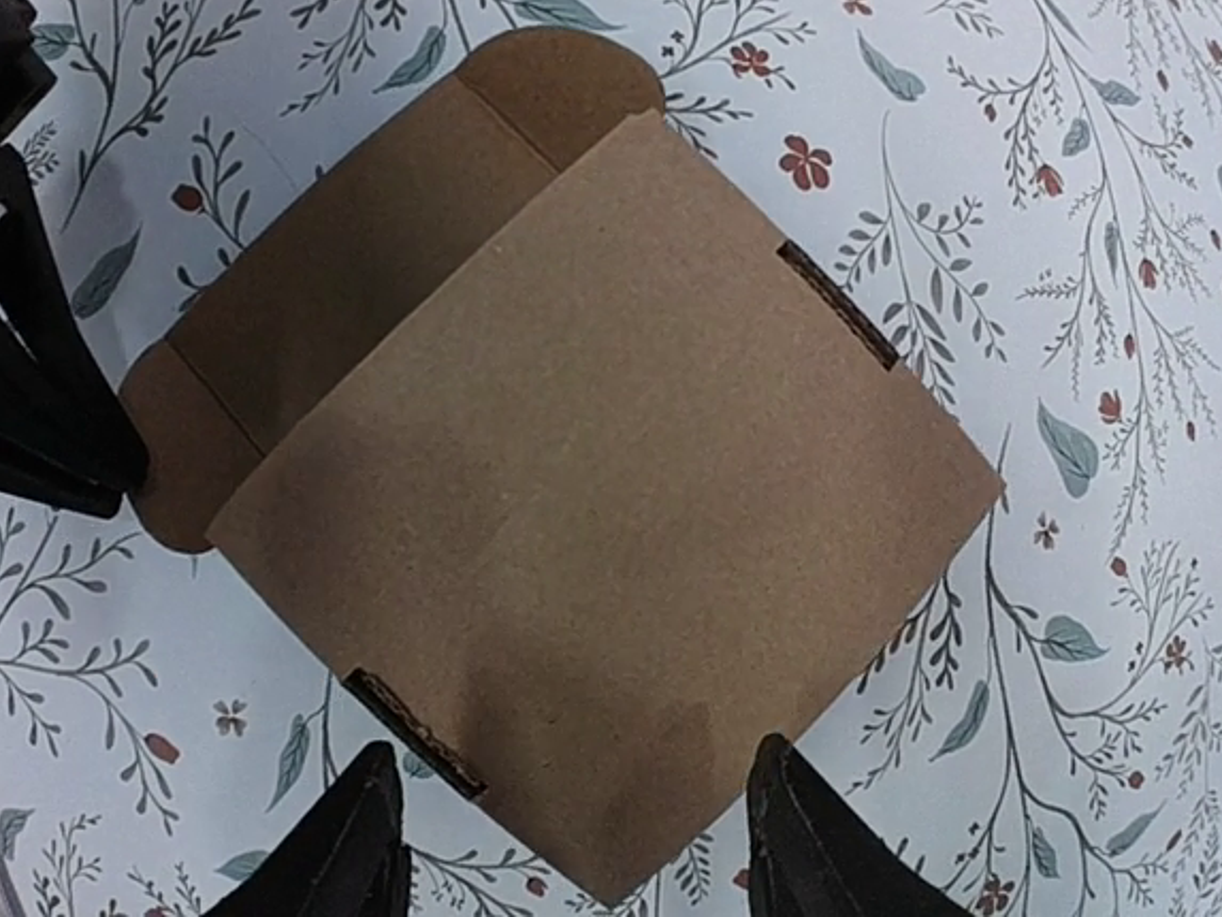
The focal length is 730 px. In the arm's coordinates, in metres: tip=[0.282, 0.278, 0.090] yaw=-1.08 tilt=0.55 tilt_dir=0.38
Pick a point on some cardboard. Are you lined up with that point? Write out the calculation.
Cardboard: pixel (527, 421)
Where the gripper would land: (566, 730)
Error right in the picture ≈ -0.005 m
Error up in the picture ≈ 0.052 m
Picture right, in the arm's axes = (cos(yaw), sin(yaw)) = (cos(-1.08), sin(-1.08)) = (0.471, -0.882)
Picture up, in the arm's axes = (-sin(yaw), cos(yaw)) = (0.882, 0.471)
Move = error right × picture right + error up × picture up = -0.005 × (0.471, -0.882) + 0.052 × (0.882, 0.471) = (0.044, 0.029) m
Target = tip + move = (0.282, 0.278) + (0.044, 0.029) = (0.326, 0.307) m
Length of the move = √(0.044² + 0.029²) = 0.053 m
Lined up (within 0.02 m)? 0.053 ≥ 0.02, so no
